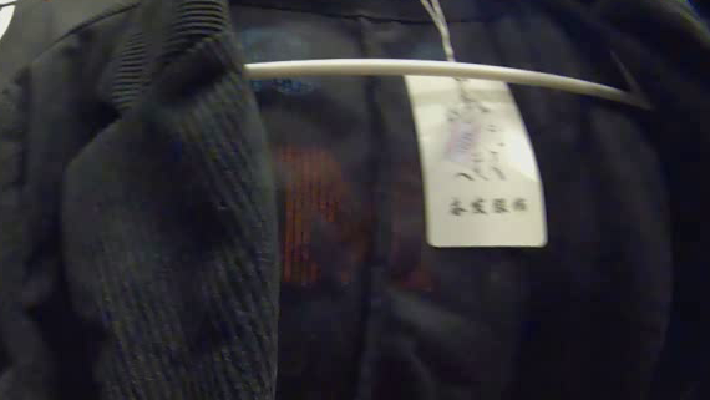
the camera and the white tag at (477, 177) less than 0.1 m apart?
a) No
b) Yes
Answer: a) No
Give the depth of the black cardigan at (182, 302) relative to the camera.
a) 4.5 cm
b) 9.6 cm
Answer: b) 9.6 cm
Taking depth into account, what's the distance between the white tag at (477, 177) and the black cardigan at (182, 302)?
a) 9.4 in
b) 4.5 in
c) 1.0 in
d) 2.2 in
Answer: b) 4.5 in
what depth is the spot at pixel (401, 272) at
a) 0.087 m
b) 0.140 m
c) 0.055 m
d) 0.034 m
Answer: b) 0.140 m
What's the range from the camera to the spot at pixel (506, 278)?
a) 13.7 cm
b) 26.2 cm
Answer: a) 13.7 cm
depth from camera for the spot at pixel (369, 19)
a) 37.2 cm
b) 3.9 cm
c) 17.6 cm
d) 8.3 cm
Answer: c) 17.6 cm
